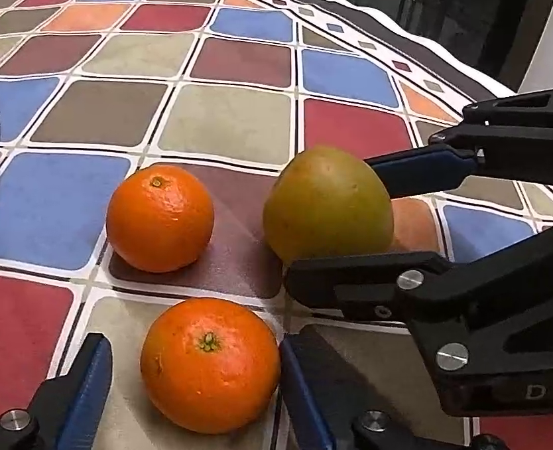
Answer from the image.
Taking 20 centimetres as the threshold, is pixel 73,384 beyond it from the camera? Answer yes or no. no
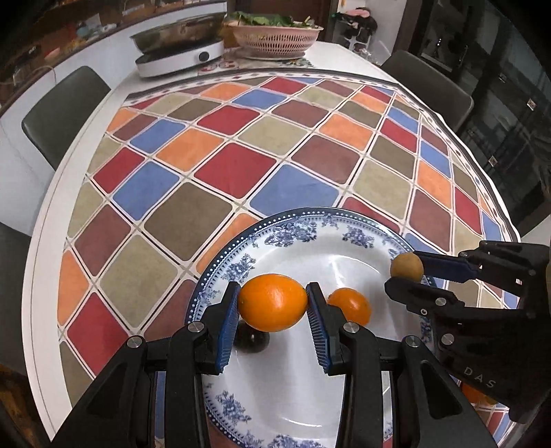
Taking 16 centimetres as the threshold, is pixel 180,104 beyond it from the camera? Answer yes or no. yes
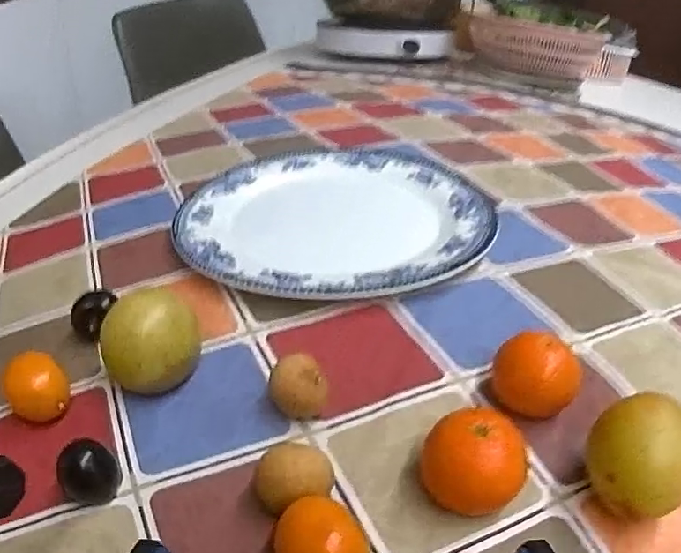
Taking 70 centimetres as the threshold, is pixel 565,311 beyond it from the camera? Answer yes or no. no
